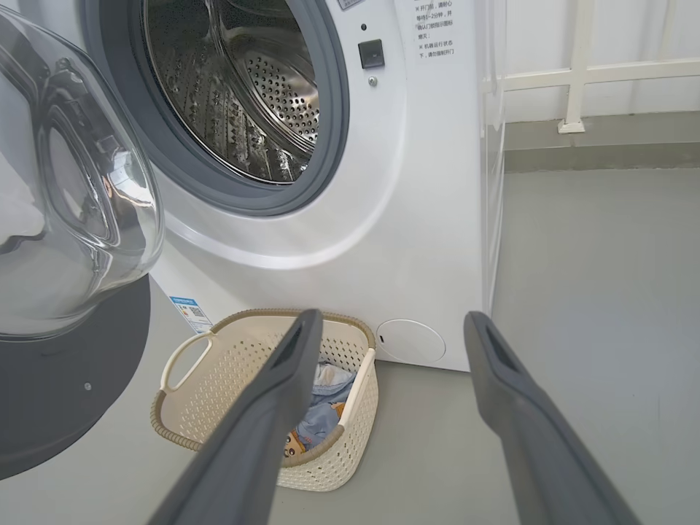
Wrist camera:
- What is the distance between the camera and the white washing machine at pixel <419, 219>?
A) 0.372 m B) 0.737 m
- A
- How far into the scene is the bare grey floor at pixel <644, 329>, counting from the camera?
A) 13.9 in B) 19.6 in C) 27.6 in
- B
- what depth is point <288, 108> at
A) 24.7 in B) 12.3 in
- A
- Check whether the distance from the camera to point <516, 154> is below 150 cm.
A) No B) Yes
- B
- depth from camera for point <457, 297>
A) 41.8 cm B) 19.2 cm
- A
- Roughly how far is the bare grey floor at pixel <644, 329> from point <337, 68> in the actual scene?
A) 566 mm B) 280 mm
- A
